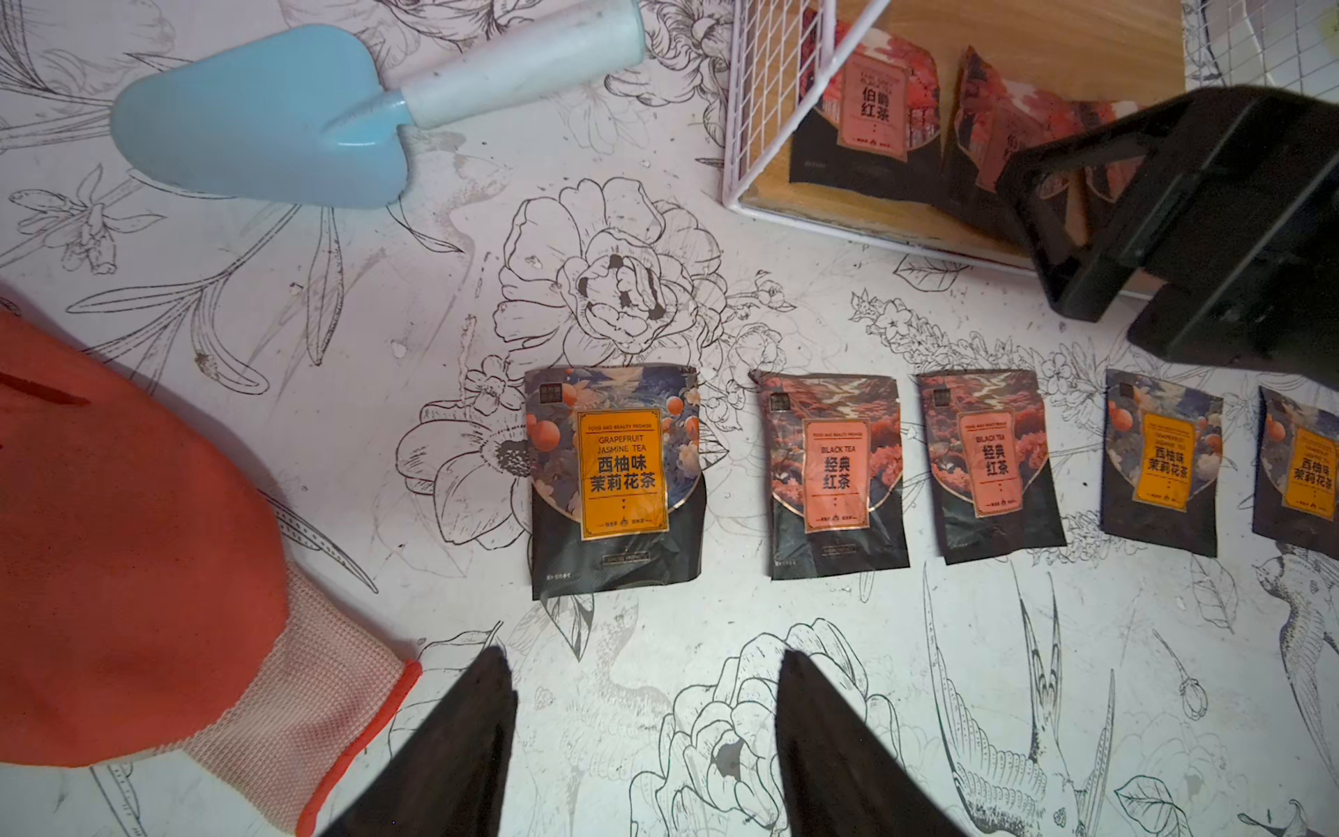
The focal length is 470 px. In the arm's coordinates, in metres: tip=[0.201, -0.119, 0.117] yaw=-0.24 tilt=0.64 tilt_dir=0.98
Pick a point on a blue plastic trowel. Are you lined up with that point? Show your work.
Blue plastic trowel: at (276, 120)
Going straight down, the gripper lands at: (589, 574)
Gap right in the image ≈ -0.124 m
Gap up in the image ≈ 0.168 m
Image right, in the arm's axes = (cos(yaw), sin(yaw)) = (cos(-0.24), sin(-0.24)) = (0.971, -0.238)
Image up, in the arm's axes = (-sin(yaw), cos(yaw)) = (0.238, 0.971)
Move = gap right · image right + gap up · image up = -0.124 · (0.971, -0.238) + 0.168 · (0.238, 0.971) = (-0.080, 0.193) m
Target = tip + move = (0.201, -0.119) + (-0.080, 0.193) = (0.121, 0.074) m
Distance to move = √((-0.080)² + 0.193²) = 0.209 m
Lined up (within 0.02 m)? 0.209 ≥ 0.02, so no
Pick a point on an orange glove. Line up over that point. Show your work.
Orange glove: at (174, 643)
Going straight down, the gripper lands at: (589, 574)
Gap right in the image ≈ -0.142 m
Gap up in the image ≈ -0.015 m
Image right, in the arm's axes = (cos(yaw), sin(yaw)) = (cos(-0.24), sin(-0.24)) = (0.971, -0.238)
Image up, in the arm's axes = (-sin(yaw), cos(yaw)) = (0.238, 0.971)
Move = gap right · image right + gap up · image up = -0.142 · (0.971, -0.238) + (-0.015) · (0.238, 0.971) = (-0.141, 0.019) m
Target = tip + move = (0.201, -0.119) + (-0.141, 0.019) = (0.060, -0.100) m
Distance to move = √((-0.141)² + 0.019²) = 0.142 m
Already lined up (within 0.02 m)? 0.142 ≥ 0.02, so no
